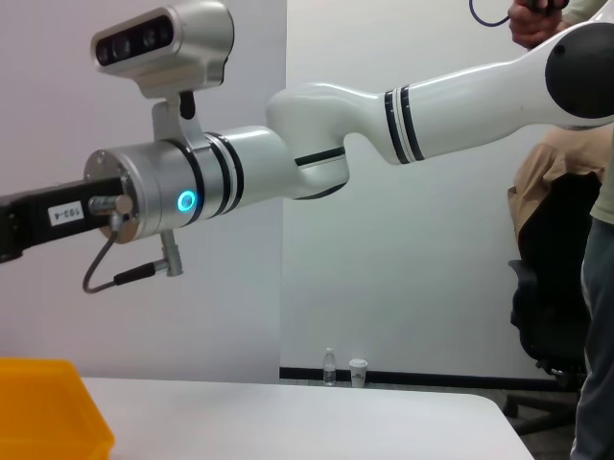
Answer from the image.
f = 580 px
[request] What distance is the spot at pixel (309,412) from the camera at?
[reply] approximately 646 millimeters
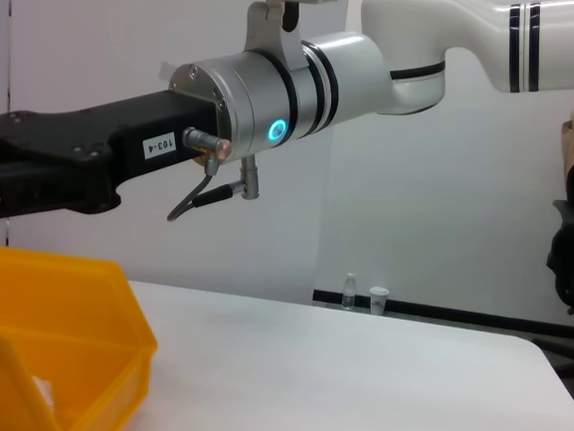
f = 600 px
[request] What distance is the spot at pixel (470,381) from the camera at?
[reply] approximately 579 millimeters
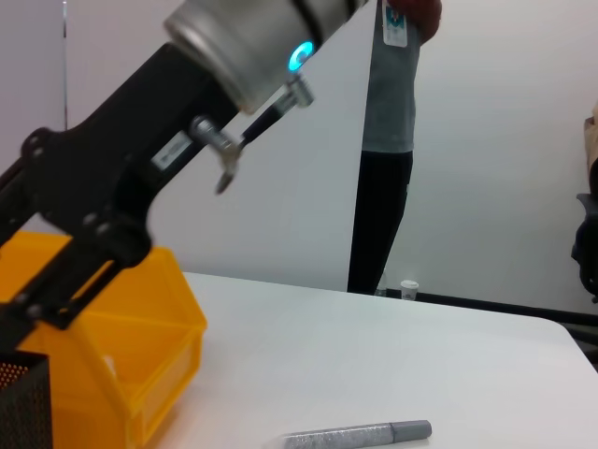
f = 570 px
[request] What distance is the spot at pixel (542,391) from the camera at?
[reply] approximately 520 millimeters
